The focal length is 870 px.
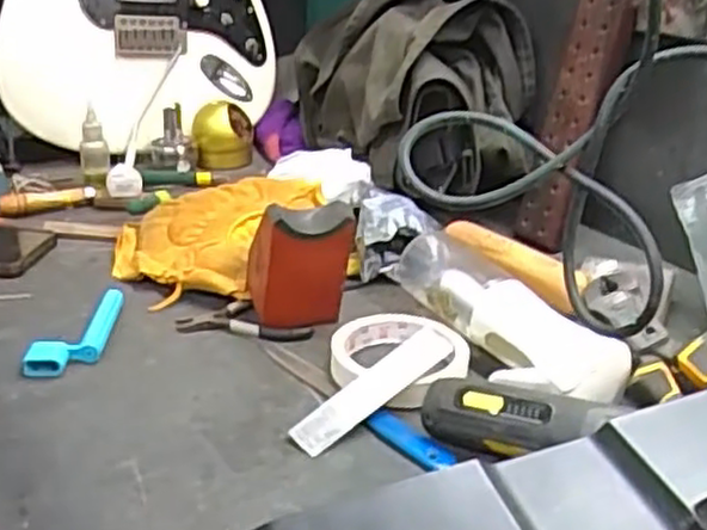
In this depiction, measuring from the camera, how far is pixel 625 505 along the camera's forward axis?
0.16 metres

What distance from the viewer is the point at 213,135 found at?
96.6 centimetres

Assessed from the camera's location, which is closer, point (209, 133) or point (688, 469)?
point (688, 469)

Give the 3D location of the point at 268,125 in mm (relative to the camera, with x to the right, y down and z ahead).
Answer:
(-102, -167, 1039)

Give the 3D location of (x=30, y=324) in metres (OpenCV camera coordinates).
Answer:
(-0.242, 0.044, 0.646)

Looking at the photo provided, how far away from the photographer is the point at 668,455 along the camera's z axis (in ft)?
0.55

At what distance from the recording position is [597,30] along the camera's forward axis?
29.33 inches

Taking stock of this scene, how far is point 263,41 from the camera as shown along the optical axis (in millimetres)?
1052

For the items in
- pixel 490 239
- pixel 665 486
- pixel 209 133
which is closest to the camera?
pixel 665 486

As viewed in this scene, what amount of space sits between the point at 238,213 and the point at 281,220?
14.8 cm

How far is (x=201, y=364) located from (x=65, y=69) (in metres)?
0.51

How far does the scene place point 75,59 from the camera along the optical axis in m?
0.97

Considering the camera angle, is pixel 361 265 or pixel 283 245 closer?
pixel 283 245

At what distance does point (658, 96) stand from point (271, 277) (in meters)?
0.36

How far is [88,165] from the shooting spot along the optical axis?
0.93 meters

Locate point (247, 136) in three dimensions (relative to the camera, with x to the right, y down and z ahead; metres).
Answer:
(-0.122, -0.148, 1.000)

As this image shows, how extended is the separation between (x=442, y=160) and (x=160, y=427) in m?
0.39

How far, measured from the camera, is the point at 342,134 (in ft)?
3.04

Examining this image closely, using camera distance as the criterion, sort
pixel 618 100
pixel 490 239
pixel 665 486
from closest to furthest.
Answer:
pixel 665 486, pixel 618 100, pixel 490 239

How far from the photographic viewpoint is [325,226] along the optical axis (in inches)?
24.27

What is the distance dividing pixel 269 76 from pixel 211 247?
434 mm

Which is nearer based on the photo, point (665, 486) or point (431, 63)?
point (665, 486)

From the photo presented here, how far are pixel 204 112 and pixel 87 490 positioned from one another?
1.865 ft
